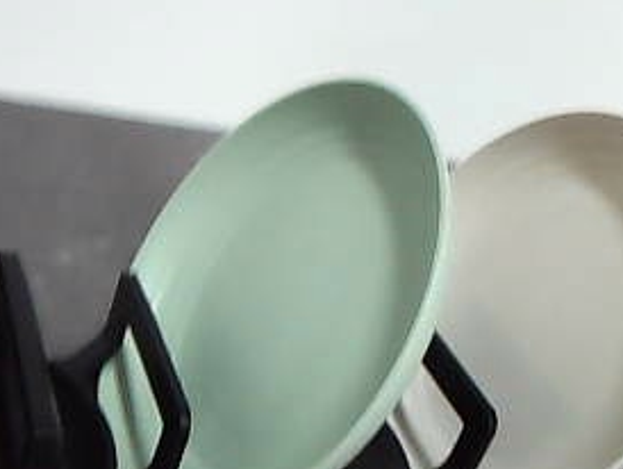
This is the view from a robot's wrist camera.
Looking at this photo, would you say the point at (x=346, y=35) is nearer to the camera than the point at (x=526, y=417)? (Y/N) N
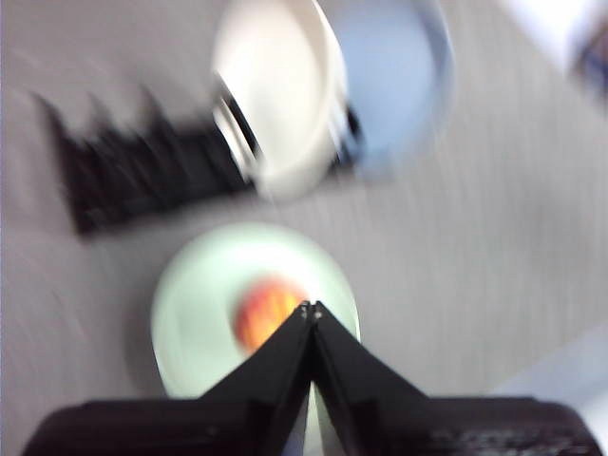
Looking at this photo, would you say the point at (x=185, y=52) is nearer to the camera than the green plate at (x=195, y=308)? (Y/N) N
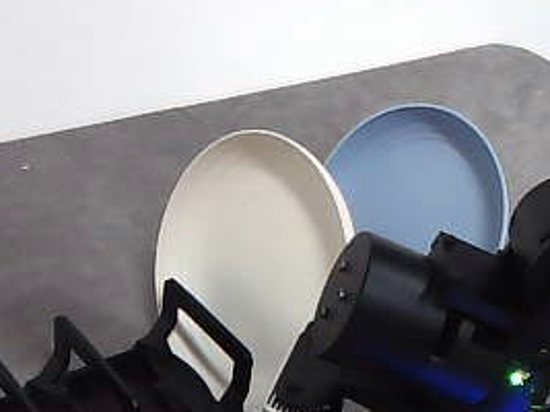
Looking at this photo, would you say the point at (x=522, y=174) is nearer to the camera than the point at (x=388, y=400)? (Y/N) N
